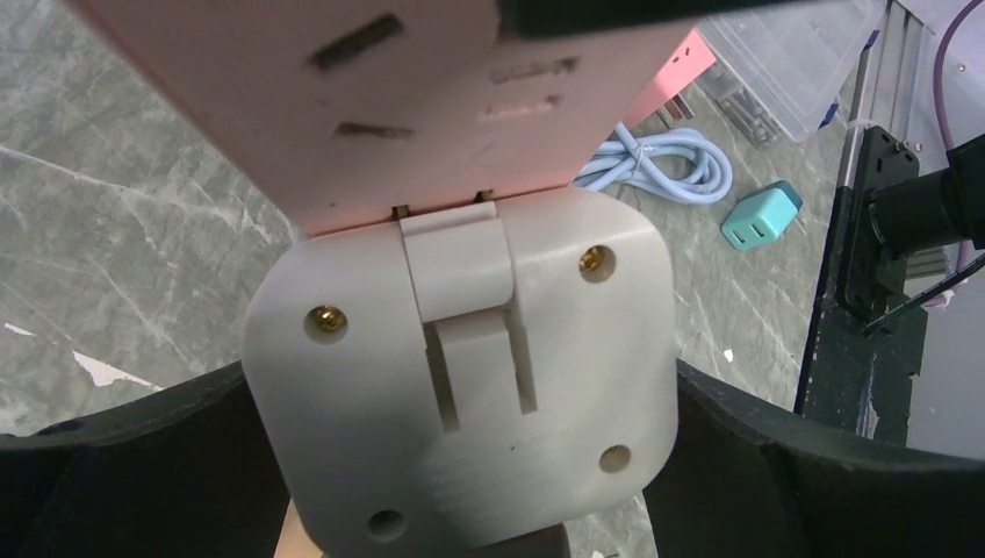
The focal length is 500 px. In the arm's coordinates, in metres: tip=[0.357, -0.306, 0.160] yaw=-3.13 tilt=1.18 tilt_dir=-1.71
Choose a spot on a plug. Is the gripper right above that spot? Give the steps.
Plug: pixel (761, 217)
Going straight down, the gripper lands at: (470, 340)
Error right in the picture ≈ 0.252 m
Error up in the picture ≈ 0.120 m
Picture right, in the arm's axes = (cos(yaw), sin(yaw)) = (cos(-3.13), sin(-3.13)) = (-1.000, -0.012)
Picture up, in the arm's axes = (-sin(yaw), cos(yaw)) = (0.012, -1.000)
Move = error right · picture right + error up · picture up = 0.252 · (-1.000, -0.012) + 0.120 · (0.012, -1.000) = (-0.251, -0.123) m
New position = tip + move = (0.357, -0.306) + (-0.251, -0.123) = (0.106, -0.429) m
Distance to move = √((-0.251)² + (-0.123)²) = 0.280 m
Lined up (within 0.02 m)? 0.280 ≥ 0.02, so no
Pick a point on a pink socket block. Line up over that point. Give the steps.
Pink socket block: pixel (692, 58)
Going straight down, the gripper lands at: (470, 340)
Error right in the picture ≈ 0.176 m
Error up in the picture ≈ 0.213 m
Picture right, in the arm's axes = (cos(yaw), sin(yaw)) = (cos(-3.13), sin(-3.13)) = (-1.000, -0.012)
Picture up, in the arm's axes = (-sin(yaw), cos(yaw)) = (0.012, -1.000)
Move = error right · picture right + error up · picture up = 0.176 · (-1.000, -0.012) + 0.213 · (0.012, -1.000) = (-0.173, -0.215) m
New position = tip + move = (0.357, -0.306) + (-0.173, -0.215) = (0.184, -0.521) m
Distance to move = √((-0.173)² + (-0.215)²) = 0.276 m
Lined up before moving (within 0.02 m)? 0.276 ≥ 0.02, so no
